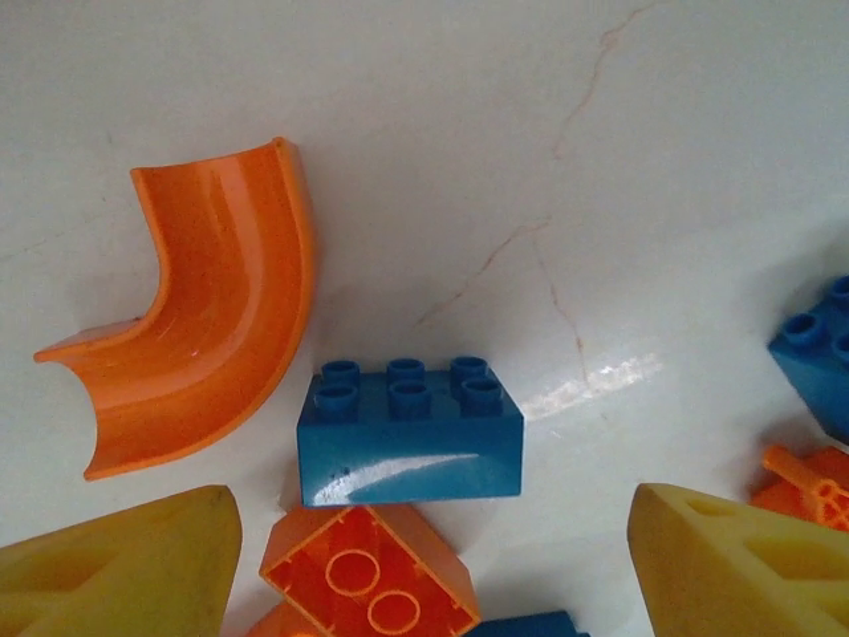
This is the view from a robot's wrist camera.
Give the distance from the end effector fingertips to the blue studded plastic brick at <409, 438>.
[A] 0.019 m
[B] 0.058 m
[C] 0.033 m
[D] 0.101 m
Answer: [A] 0.019 m
